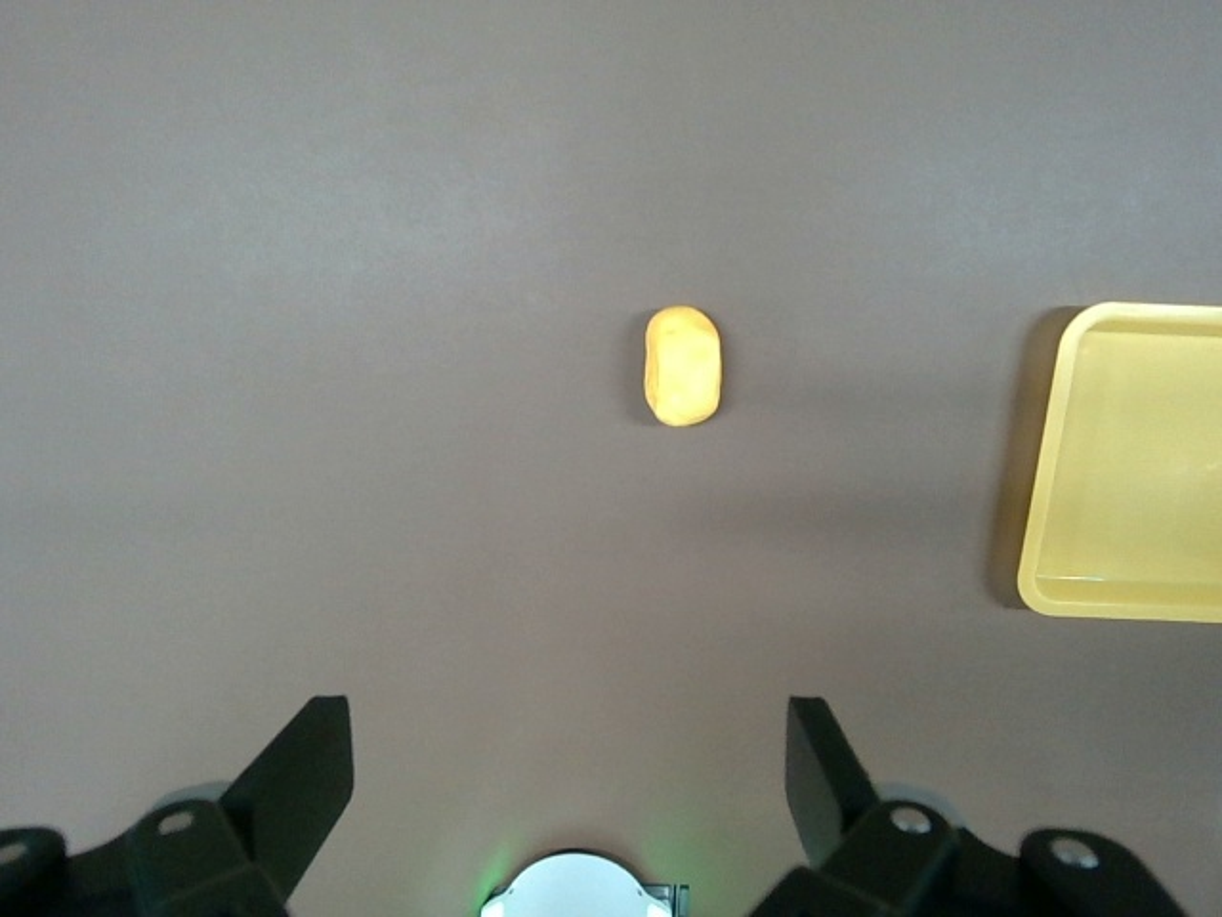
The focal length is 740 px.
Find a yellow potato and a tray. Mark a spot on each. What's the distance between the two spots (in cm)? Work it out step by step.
Yellow potato: pixel (680, 335), depth ~ 54.9 cm
Tray: pixel (1121, 543), depth ~ 62.1 cm
Gap across the image ~ 41.3 cm
Depth gap = 62.1 - 54.9 = 7.2 cm
Distance = sqrt(gap across the image**2 + depth gap**2) = sqrt(41.3**2 + 7.2**2) = 41.9 cm
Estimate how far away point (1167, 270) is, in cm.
57.3
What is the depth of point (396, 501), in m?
0.630
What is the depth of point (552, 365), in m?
0.602
